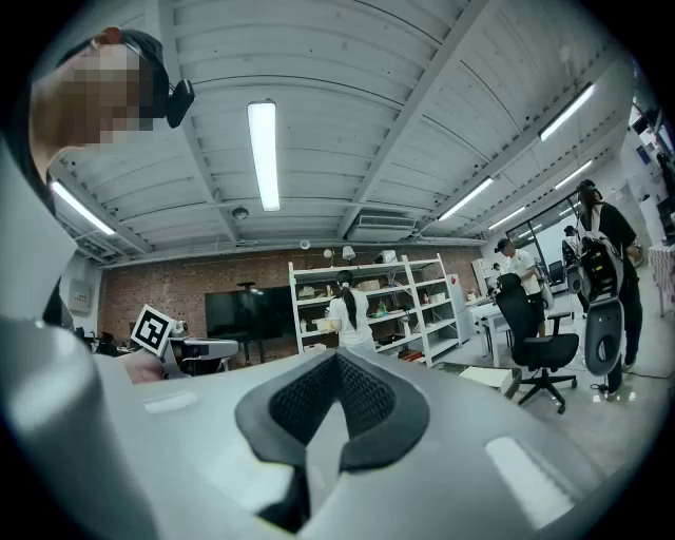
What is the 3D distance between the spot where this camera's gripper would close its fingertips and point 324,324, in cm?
190.5

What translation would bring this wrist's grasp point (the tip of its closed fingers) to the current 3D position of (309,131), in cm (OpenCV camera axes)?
(-28.6, -137.5, 111.7)

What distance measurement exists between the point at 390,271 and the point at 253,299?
2424mm

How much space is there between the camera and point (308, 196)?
6.955ft

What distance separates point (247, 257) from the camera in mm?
2513

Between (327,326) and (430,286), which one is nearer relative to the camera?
(327,326)

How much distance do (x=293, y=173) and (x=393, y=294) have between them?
2630mm

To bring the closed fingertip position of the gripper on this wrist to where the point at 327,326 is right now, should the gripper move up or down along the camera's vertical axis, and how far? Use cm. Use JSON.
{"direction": "down", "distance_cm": 64.7}

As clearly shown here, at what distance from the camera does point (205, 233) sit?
86.81 inches

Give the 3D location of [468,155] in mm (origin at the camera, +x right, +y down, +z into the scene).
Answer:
(1828, -1624, 1595)

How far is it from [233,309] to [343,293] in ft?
4.856

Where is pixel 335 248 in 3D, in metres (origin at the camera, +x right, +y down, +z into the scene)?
(-0.082, -0.408, 3.034)

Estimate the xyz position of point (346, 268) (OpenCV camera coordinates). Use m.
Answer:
(0.091, -0.017, 2.286)

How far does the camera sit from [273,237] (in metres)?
2.930

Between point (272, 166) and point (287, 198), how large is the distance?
0.856 meters

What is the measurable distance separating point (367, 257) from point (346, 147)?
2.086 meters

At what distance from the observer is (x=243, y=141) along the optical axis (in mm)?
1129

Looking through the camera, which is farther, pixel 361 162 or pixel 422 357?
pixel 422 357

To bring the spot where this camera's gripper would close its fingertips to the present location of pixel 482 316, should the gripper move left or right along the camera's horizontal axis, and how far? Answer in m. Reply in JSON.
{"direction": "right", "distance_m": 1.690}

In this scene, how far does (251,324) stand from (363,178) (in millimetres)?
2419

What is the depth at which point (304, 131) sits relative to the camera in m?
1.209

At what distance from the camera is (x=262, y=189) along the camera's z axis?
1378 mm

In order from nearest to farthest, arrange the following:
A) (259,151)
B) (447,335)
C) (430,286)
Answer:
1. (259,151)
2. (447,335)
3. (430,286)

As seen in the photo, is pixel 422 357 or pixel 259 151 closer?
pixel 259 151

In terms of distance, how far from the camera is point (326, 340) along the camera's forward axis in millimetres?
2461

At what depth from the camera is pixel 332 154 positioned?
1530 millimetres

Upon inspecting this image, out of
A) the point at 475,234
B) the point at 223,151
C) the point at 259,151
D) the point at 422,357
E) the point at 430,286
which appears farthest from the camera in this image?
the point at 475,234
